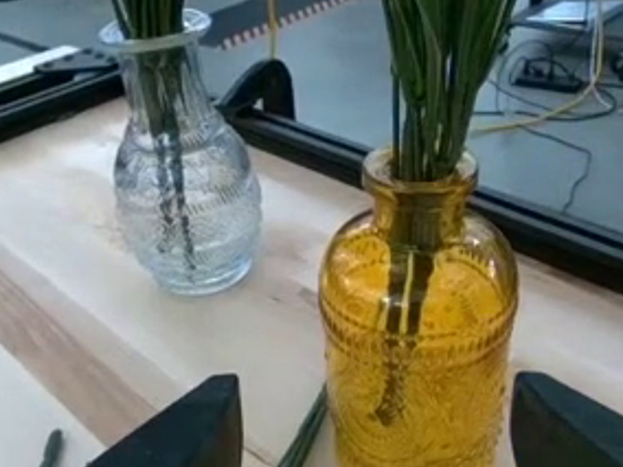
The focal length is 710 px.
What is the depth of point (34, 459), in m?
0.30
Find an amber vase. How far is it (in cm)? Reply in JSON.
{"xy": [417, 290], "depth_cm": 21.1}
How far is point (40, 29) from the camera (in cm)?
379.9
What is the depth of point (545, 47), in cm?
291.3
